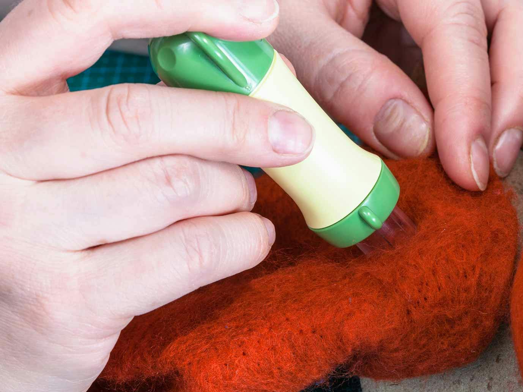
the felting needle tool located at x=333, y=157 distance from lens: 283 millimeters
